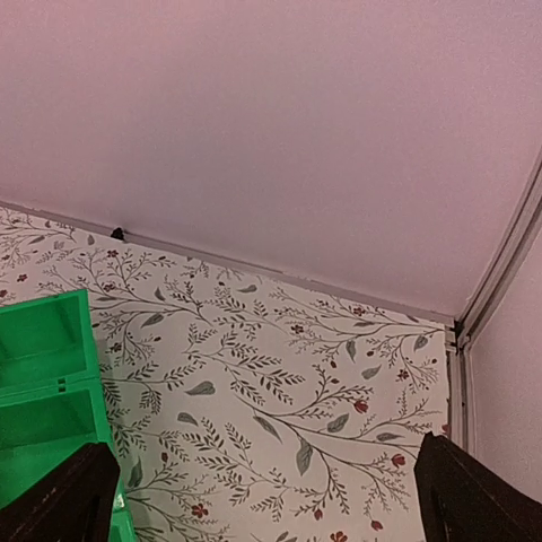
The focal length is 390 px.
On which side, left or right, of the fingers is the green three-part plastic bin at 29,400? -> Left
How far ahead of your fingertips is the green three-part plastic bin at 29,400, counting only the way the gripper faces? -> 141 mm
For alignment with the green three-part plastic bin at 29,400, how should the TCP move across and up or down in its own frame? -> 197 mm to the left; 133 mm down
